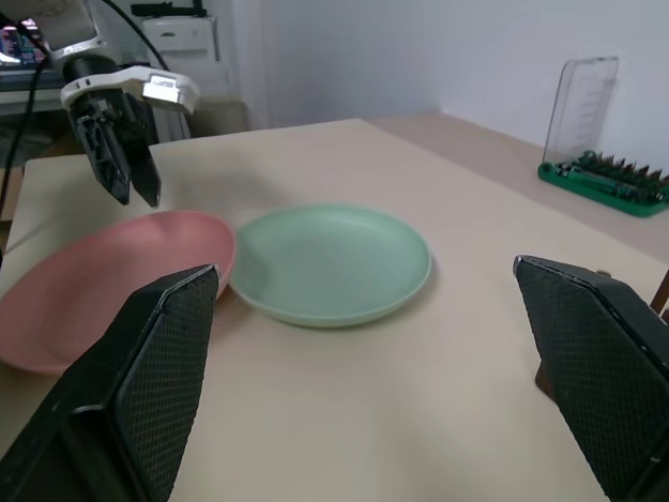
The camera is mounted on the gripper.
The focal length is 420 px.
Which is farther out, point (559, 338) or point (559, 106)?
point (559, 106)
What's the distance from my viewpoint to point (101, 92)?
about 357mm
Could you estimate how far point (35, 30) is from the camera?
about 384mm
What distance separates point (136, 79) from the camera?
about 360mm
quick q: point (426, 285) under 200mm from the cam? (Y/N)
N
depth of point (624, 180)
about 566mm
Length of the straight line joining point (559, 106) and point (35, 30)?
about 624mm
